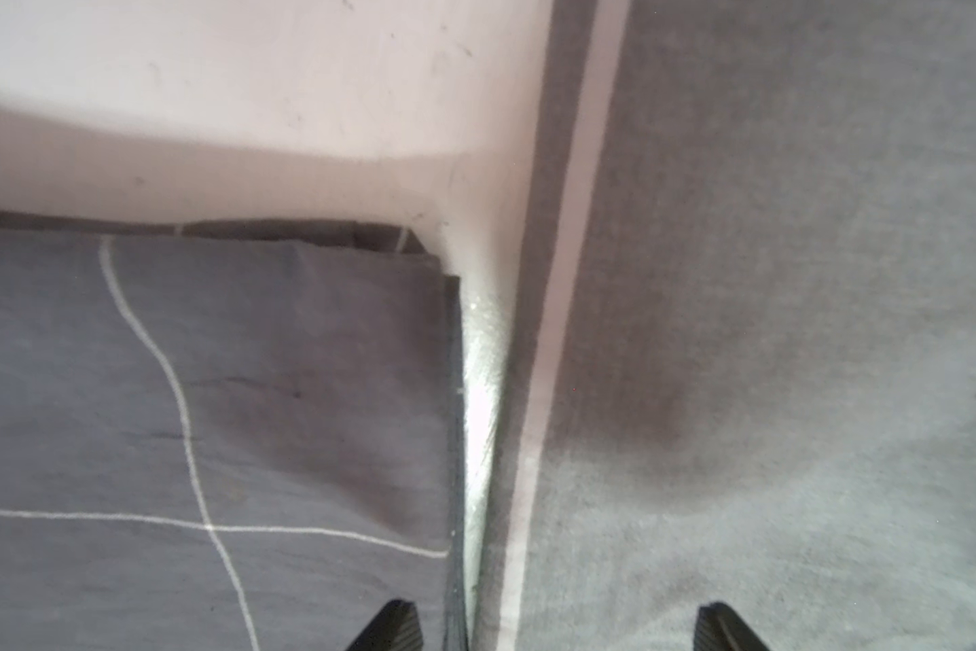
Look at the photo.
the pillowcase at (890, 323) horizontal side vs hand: right
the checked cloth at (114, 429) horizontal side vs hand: left
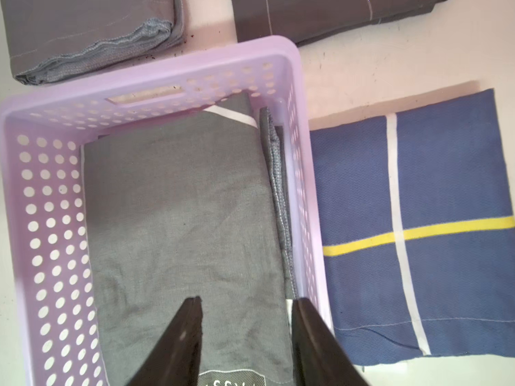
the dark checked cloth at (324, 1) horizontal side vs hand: right
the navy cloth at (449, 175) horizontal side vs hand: right
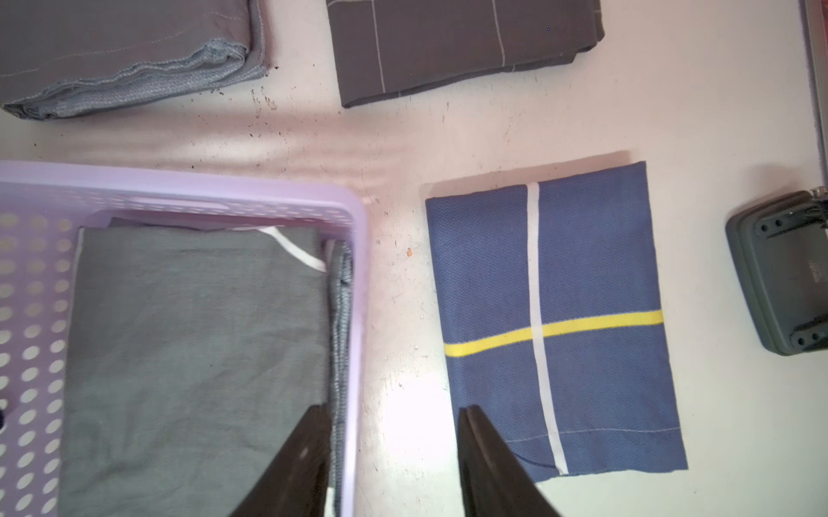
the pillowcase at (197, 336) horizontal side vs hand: left
